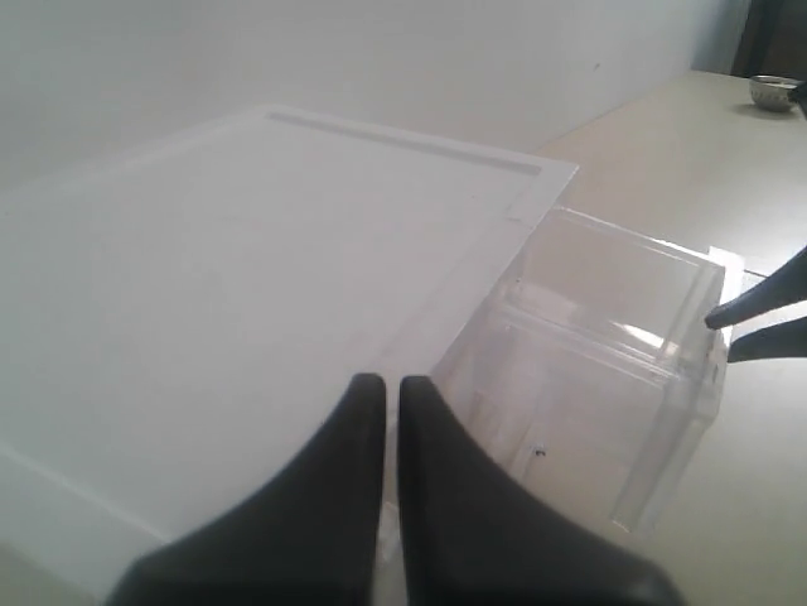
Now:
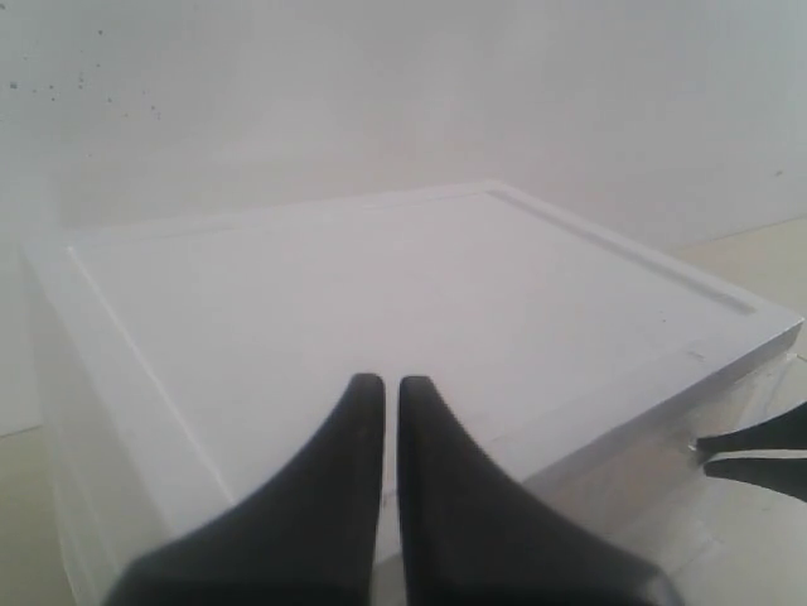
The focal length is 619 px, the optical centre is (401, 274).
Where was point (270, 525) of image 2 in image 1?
on the gripper
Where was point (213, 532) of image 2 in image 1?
on the gripper
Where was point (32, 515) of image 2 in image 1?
out of view
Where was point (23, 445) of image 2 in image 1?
out of view
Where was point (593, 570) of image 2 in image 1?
on the gripper
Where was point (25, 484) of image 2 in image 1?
out of view
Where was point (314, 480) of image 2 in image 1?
on the gripper
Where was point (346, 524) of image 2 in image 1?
on the gripper
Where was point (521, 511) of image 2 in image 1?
on the gripper
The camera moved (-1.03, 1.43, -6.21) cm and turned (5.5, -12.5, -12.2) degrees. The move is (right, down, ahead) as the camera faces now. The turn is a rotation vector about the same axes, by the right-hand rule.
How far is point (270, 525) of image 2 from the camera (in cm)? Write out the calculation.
Match in image 1: it moves with the camera, so can't triangulate
Depth by eye ≈ 6.5 cm
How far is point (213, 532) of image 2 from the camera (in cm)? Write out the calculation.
Match in image 1: it moves with the camera, so can't triangulate
Depth by eye ≈ 6.2 cm
